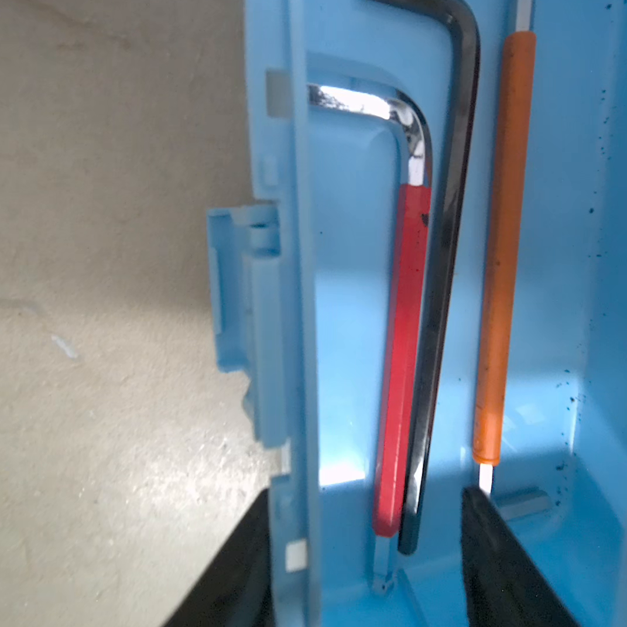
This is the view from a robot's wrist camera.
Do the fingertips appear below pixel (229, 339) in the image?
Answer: yes
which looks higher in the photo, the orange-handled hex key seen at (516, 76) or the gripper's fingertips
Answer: the orange-handled hex key seen at (516, 76)
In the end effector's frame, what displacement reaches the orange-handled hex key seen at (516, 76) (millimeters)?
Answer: right by 52, then up by 87, then forward by 91
